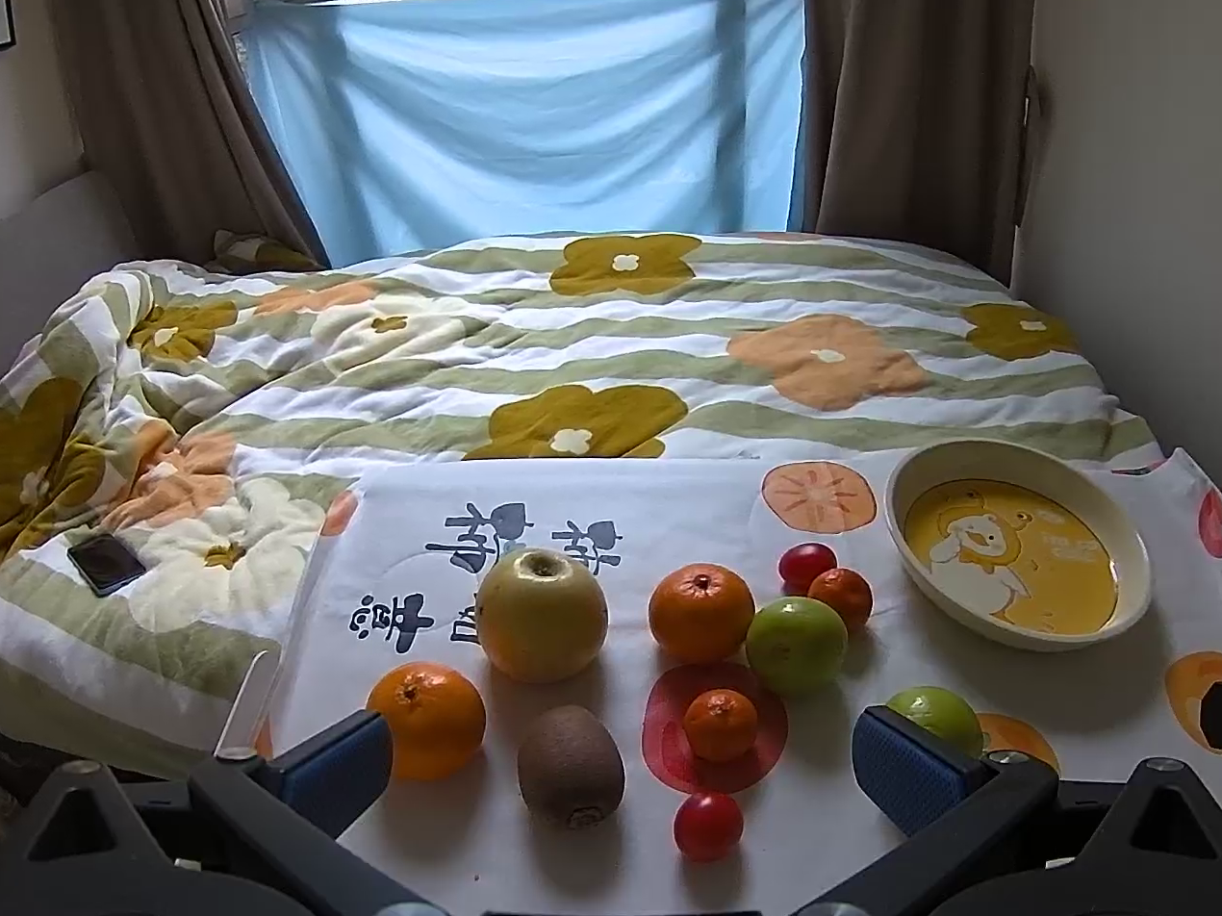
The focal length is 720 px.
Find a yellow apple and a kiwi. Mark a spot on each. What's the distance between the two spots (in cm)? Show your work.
Yellow apple: at (543, 615), depth ≈ 37.0 cm
Kiwi: at (572, 764), depth ≈ 32.0 cm
Offset in the image plane ≈ 6.7 cm
Depth offset = 37.0 − 32.0 = 5.0 cm
Total distance = √(offset in the image plane² + depth offset²) = √(6.7² + 5.0²) = 8.4 cm
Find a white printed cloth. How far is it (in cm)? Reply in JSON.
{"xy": [827, 829], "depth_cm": 32.4}
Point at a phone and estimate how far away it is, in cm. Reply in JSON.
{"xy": [105, 565], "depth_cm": 75.8}
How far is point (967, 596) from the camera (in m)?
0.422
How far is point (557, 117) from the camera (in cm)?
145.6
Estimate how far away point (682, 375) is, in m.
0.980
